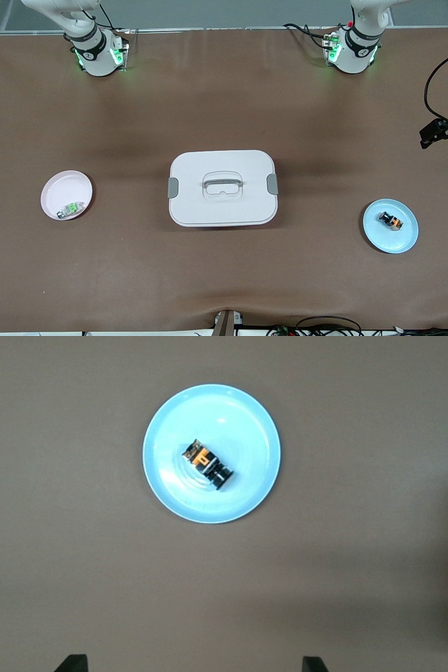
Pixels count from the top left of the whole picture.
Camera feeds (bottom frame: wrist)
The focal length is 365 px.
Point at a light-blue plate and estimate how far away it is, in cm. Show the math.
Pixel: (169, 488)
Endpoints: (211, 384), (211, 523)
Size in the image = 523 - 384 = 139 px
True size ≈ 18.7 cm
Depth = focal length · true size / size in the image = 365 · 18.7 / 139 = 49.1 cm
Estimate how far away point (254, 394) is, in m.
0.499
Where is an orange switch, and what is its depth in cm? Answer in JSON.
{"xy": [208, 466], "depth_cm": 46.9}
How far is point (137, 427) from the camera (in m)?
0.510
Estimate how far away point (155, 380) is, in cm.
50.4
